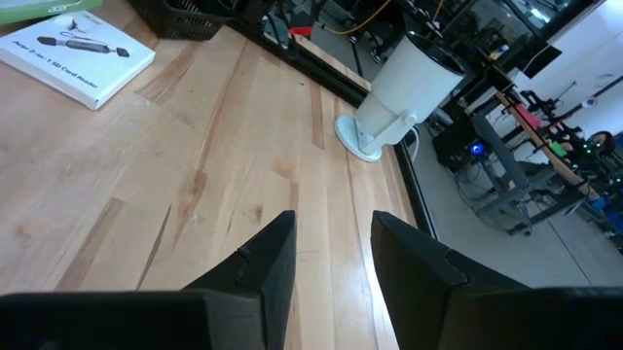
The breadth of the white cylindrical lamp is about 98 millimeters.
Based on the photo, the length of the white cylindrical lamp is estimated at 210 millimeters.
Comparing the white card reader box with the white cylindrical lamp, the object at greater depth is the white cylindrical lamp.
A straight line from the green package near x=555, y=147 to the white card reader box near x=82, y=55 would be 3682 millimeters long.
